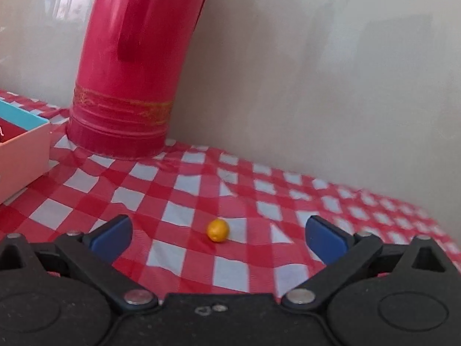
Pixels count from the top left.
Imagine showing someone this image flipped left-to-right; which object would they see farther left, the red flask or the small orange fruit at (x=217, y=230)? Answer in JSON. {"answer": "the small orange fruit"}
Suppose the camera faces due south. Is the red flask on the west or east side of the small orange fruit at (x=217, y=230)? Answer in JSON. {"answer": "east"}
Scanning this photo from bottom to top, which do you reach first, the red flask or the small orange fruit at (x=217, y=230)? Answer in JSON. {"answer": "the small orange fruit"}
